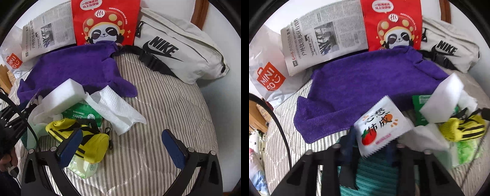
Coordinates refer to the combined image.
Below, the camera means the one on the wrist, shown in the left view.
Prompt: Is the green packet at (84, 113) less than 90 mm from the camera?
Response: no

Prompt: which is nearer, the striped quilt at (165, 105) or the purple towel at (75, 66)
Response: the striped quilt

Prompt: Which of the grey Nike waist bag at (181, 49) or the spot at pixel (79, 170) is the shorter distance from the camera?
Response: the spot at pixel (79, 170)

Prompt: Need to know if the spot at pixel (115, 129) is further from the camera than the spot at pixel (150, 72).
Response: no

